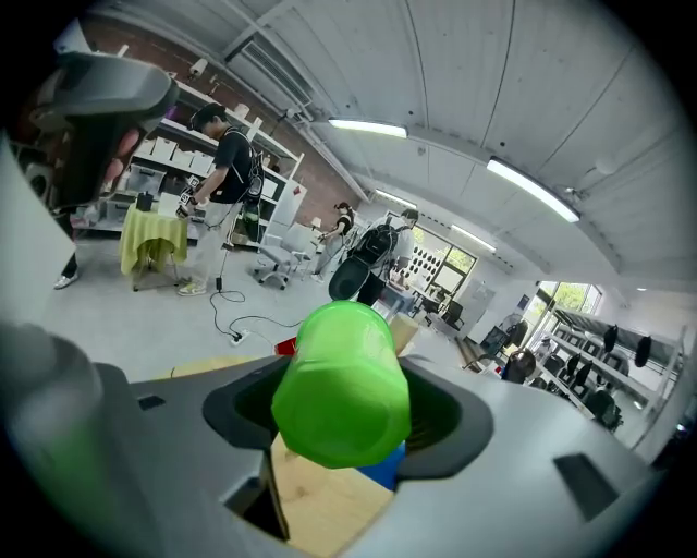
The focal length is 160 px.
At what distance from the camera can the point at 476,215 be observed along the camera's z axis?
116.28 inches

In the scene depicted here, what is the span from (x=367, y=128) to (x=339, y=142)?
184.4 cm

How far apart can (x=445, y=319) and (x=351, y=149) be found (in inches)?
199.17

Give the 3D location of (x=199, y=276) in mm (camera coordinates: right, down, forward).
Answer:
(-1343, -6, 1239)

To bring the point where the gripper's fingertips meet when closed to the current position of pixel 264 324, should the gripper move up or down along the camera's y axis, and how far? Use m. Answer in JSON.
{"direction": "down", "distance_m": 0.411}

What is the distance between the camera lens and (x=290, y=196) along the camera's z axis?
293.7 centimetres

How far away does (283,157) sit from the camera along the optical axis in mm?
2617

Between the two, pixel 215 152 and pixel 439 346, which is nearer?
pixel 215 152

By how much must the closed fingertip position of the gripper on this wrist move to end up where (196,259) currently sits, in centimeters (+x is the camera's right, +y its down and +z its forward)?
(-129.0, -20.2, 104.7)

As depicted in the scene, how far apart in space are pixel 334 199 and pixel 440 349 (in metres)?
5.051

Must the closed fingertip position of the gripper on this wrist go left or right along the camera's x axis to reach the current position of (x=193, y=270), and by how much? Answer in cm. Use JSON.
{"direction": "left", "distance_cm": 137.0}

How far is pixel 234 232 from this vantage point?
2.359 metres

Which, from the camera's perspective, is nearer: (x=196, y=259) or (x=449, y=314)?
(x=196, y=259)

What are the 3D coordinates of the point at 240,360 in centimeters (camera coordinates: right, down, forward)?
(-25.7, 20.4, 34.0)

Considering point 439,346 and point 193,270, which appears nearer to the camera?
point 193,270

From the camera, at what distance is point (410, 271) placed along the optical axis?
5628 millimetres

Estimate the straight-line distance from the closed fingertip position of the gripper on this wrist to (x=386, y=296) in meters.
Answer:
1.958

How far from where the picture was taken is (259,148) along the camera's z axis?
2.246 m

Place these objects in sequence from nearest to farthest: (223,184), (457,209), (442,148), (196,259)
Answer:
(223,184), (196,259), (442,148), (457,209)

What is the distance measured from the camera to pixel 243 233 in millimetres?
2508

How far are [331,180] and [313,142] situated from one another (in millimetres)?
1494

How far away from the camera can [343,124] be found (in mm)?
1931

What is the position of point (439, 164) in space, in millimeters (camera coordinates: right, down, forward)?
(1603, -1919, 2261)

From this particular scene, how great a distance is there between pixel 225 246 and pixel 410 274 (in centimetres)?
538.2

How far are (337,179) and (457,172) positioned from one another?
3373 mm

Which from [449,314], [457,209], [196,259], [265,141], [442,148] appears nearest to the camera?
[196,259]

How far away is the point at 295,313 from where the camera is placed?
1.957 meters
